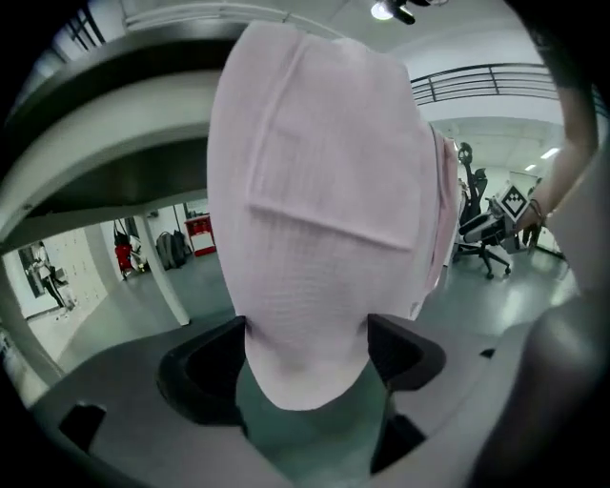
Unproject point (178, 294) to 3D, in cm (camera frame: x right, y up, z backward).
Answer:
(-100.9, -38.8, -87.4)

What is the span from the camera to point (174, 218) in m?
1.702

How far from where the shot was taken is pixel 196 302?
789mm

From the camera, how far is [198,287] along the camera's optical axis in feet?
3.181

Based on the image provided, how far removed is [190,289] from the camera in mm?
948

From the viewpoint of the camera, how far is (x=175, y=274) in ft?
4.149

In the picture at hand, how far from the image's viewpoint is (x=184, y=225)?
1.732m

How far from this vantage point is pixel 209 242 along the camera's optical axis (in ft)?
6.016

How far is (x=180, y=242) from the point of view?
1.625m

